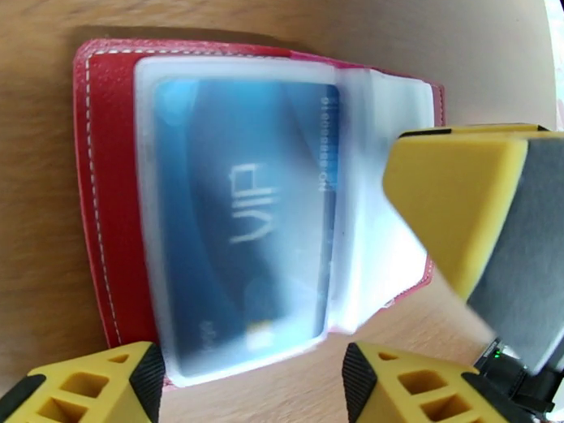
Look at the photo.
how far do my fingers have to go to hit the red card holder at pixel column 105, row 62, each way
Give it in mm. Use a full sentence.
Reaching the red card holder means the fingers travel 38 millimeters left, 78 millimeters up and 18 millimeters forward.
How far away is the blue credit card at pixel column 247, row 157 from the hand's fingertips (mm)? Use a full sentence.
The Euclidean distance from the gripper fingertips to the blue credit card is 56 millimeters.
